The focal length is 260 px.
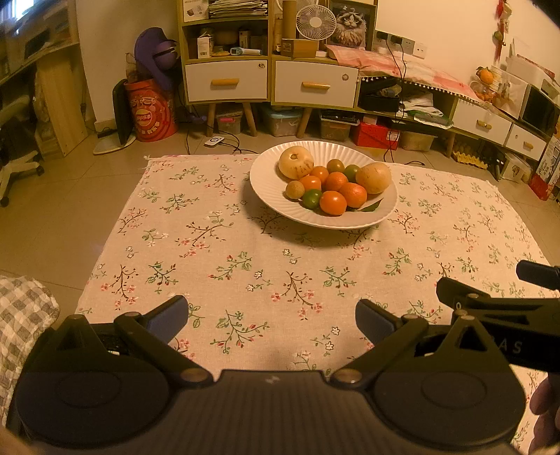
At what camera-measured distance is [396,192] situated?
336mm

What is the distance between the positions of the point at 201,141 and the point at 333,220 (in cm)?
107.3

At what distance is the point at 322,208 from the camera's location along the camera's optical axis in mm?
325

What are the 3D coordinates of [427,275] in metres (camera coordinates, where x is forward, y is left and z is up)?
(0.283, -0.195, -0.046)

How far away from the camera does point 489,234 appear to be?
1.111 ft

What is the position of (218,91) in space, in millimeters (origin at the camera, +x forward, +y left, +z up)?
(1017, 240, 662)

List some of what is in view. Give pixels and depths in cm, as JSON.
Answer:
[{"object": "floral cloth", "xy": [245, 266], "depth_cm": 29.7}, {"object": "white ribbed plate", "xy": [266, 186], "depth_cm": 34.9}, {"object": "red drum", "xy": [152, 110], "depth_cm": 110.1}]

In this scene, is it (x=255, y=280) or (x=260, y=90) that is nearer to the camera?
(x=255, y=280)

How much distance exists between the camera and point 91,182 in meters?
1.008

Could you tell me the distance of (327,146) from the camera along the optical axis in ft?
1.385

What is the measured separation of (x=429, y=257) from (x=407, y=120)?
1.063 meters

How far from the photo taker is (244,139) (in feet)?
3.915

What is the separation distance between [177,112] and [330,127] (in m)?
0.811

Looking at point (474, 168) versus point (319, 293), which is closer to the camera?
point (319, 293)

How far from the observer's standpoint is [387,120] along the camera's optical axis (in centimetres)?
110.6

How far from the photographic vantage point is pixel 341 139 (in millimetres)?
1204

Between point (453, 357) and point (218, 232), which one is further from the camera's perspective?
point (218, 232)

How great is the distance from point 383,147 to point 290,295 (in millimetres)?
1183
